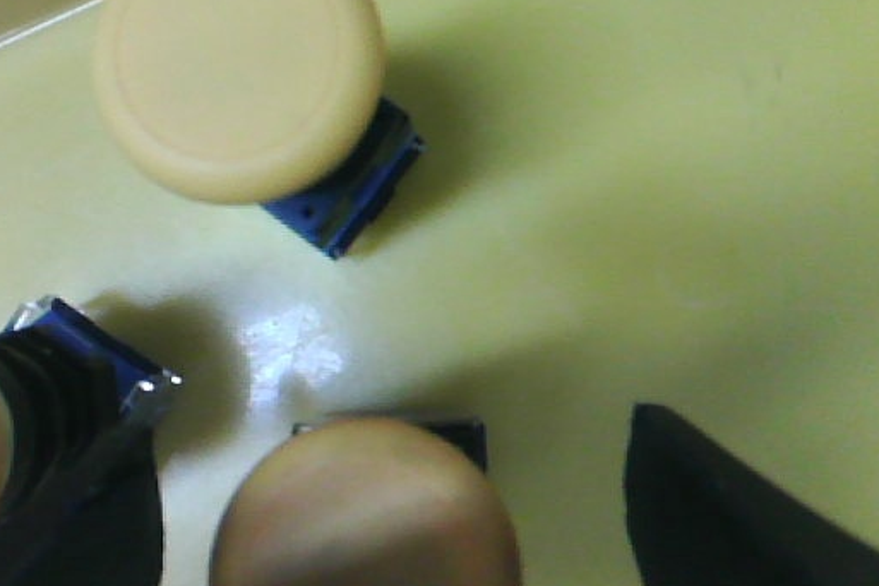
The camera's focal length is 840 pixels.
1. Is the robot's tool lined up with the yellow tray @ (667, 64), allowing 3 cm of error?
Nope
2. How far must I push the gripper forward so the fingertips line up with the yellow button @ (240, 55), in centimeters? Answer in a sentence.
The along-axis distance from the fingertips to the yellow button @ (240, 55) works out to 1.5 cm.
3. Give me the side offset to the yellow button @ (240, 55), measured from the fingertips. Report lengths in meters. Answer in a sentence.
To line the gripper up with the yellow button @ (240, 55), it needs to move 0.022 m to the left.
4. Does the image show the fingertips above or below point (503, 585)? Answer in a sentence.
The fingertips appear above point (503, 585) in the image.
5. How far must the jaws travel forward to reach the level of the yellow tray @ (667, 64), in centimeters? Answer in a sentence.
In the pointing direction, the distance still to close between the jaws and the yellow tray @ (667, 64) is 9.0 cm.
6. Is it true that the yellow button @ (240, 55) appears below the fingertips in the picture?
Nope.
